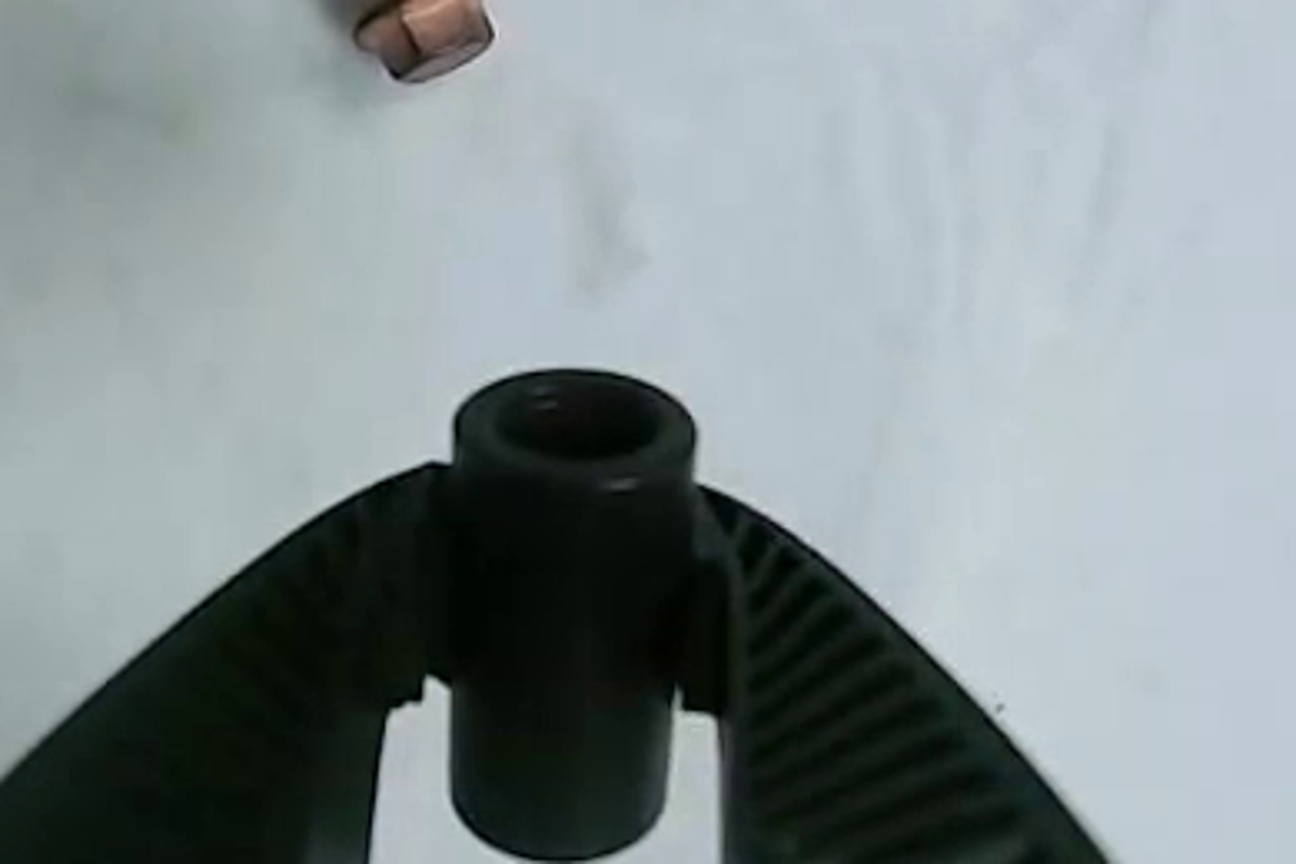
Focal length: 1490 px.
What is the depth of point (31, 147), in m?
0.202
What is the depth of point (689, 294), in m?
0.216
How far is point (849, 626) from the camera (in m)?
0.114
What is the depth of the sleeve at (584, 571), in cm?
13.0
